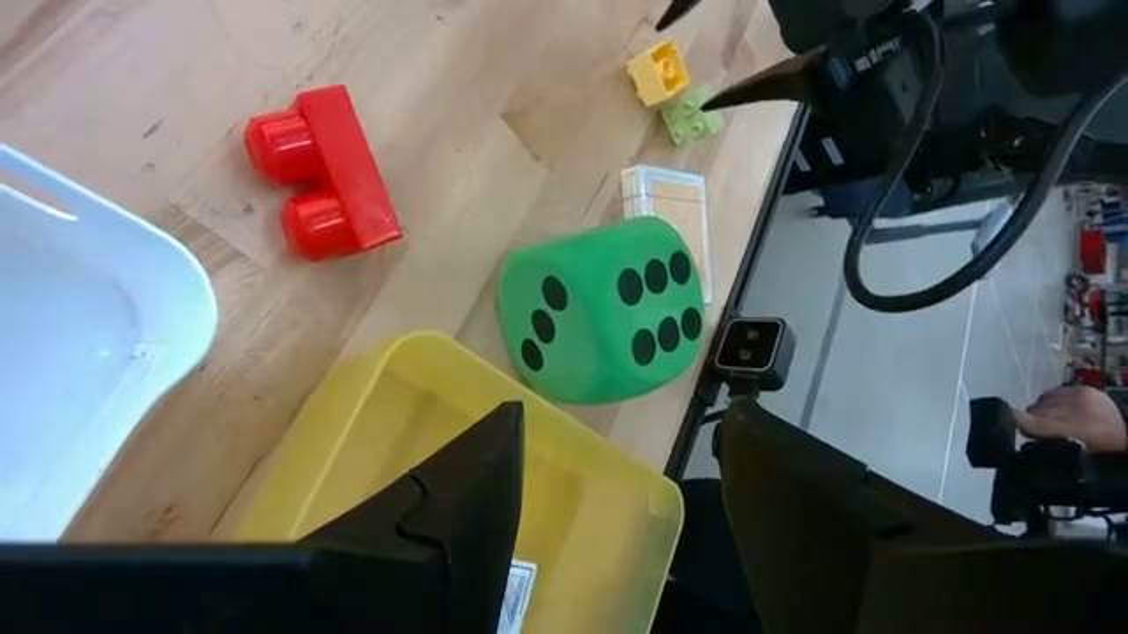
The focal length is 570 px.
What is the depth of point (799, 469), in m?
0.075
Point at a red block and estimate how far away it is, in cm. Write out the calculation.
Location: (307, 147)
Edge pixels: (291, 106), (350, 254)
Size in pixels = √((350 − 291)² + (254 − 106)²) = 159 px
Physical size ≈ 5.9 cm
Depth = focal length × physical size ÷ size in pixels = 570 × 5.9 ÷ 159 = 21.2 cm
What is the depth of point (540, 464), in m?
0.317
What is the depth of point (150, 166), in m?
0.206
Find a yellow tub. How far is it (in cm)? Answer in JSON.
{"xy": [400, 397], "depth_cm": 26.6}
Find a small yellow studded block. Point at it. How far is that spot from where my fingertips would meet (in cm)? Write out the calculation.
Where the fingertips would meet: at (621, 422), depth ≈ 11.0 cm
Small yellow studded block: at (656, 69), depth ≈ 36.7 cm
Forward = object depth − fingertip depth = 36.7 − 11.0 = 25.7 cm
Right of the fingertips ≈ 4.6 cm
Down from the fingertips ≈ -18.3 cm
Total distance = √(forward² + right² + down²) = √(25.7² + 4.6² + (-18.3)²) = 31.9 cm
